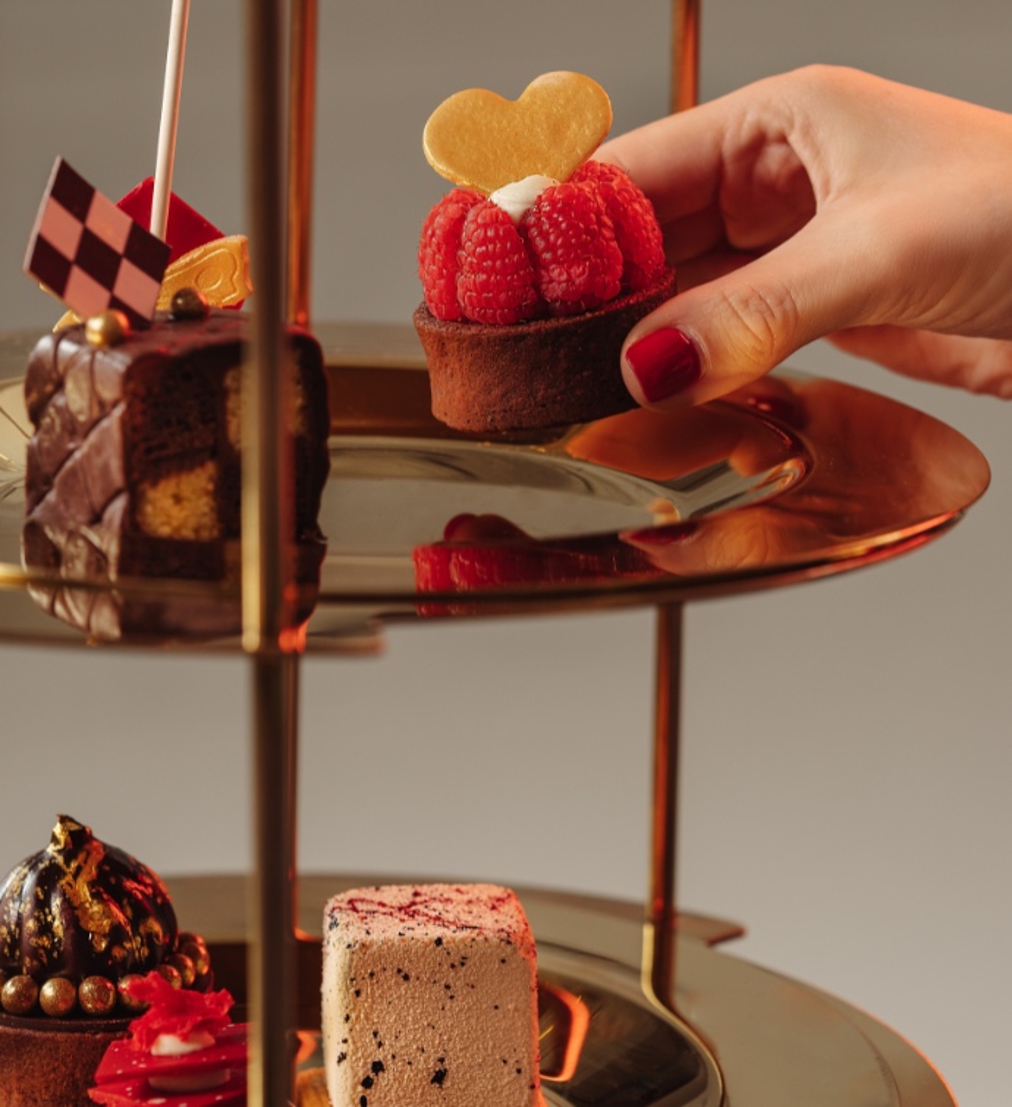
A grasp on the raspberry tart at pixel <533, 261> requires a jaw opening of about 4 cm.
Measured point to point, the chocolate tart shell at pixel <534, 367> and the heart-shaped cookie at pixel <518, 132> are 4 cm apart.
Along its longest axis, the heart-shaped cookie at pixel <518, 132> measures 3 cm.
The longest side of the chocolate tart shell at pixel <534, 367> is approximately 5 cm.
